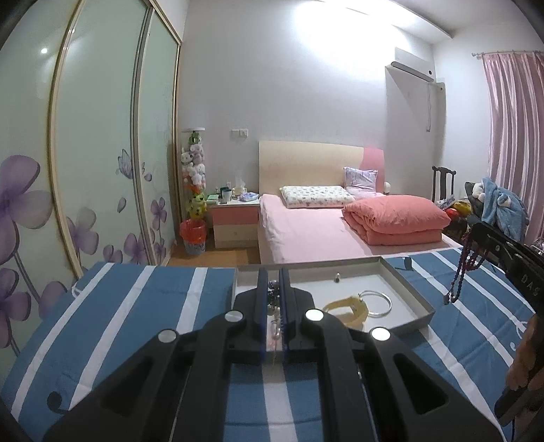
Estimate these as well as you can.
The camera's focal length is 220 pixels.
| sensor-to-spot at (167, 264) distance (centimeters) | 178 |
| sensor-to-tray @ (407, 285) distance (centimeters) | 35 |
| sensor-to-spot at (263, 55) distance (centimeters) | 182 |
